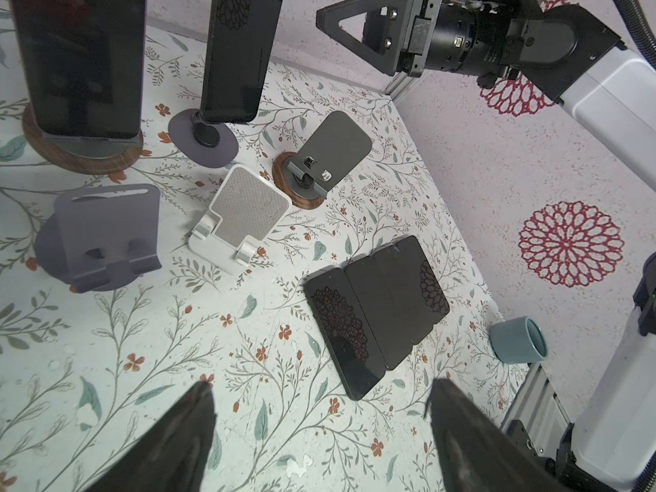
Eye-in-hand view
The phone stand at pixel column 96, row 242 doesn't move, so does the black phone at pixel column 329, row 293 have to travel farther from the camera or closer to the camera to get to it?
Closer

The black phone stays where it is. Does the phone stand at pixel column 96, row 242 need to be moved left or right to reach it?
Right

